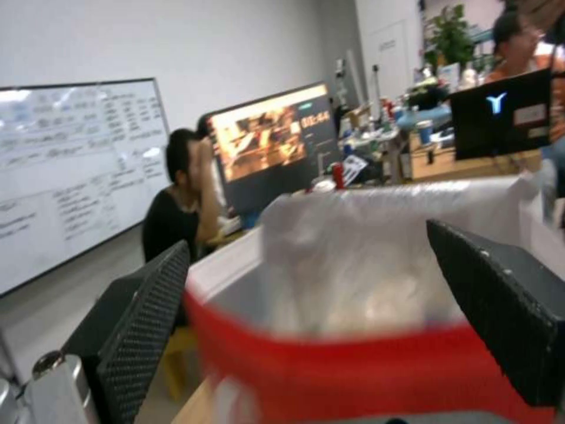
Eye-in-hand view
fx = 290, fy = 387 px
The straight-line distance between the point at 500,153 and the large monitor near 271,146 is 3.5 ft.
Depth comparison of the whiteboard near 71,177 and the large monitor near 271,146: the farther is the whiteboard.
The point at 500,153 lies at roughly 4.3 ft from the camera.
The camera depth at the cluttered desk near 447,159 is 4.9 ft.
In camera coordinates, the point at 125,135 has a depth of 7.8 ft.
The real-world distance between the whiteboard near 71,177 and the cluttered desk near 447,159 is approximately 7.9 ft.
